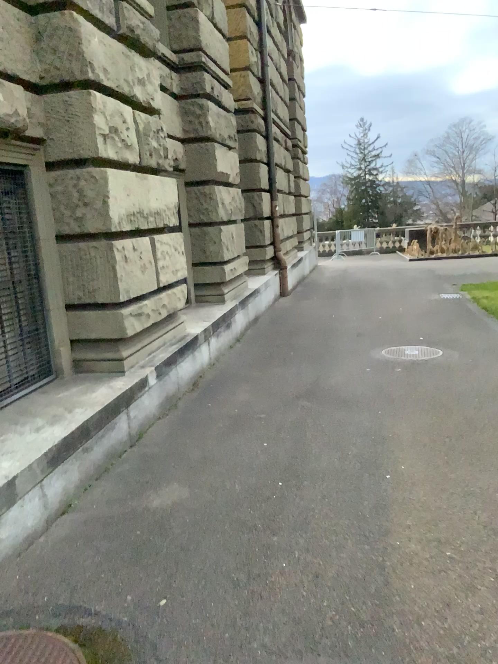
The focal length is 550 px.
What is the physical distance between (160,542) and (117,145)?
2.91 metres

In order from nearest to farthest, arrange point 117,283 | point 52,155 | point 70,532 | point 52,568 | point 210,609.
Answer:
point 210,609, point 52,568, point 70,532, point 52,155, point 117,283

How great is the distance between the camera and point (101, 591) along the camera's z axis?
2.31m

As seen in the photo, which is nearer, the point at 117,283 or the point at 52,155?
the point at 52,155

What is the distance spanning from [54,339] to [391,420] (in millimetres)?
2599

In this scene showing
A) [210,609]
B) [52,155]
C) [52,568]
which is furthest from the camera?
[52,155]

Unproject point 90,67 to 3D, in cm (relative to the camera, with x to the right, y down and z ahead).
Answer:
(-110, -180, 387)

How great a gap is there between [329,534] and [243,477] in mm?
773

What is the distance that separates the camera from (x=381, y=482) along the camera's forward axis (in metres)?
3.20

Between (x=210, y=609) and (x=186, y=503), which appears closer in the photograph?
(x=210, y=609)

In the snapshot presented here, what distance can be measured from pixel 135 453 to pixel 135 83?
2957mm

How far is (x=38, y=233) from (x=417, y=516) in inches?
121

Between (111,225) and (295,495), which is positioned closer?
(295,495)

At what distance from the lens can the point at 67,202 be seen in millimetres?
4004

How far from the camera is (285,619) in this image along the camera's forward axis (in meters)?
2.12

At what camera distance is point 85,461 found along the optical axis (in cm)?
326

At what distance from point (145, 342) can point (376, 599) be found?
10.2 feet

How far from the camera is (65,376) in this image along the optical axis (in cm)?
412

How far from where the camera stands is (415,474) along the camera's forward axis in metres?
3.27

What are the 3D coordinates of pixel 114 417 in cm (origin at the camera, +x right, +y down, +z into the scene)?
(-89, 62, 368)

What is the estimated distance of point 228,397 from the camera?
4867 mm

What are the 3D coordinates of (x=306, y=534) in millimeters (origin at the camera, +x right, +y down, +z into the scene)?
(284, 1022, 2693)

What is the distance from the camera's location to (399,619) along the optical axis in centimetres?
209
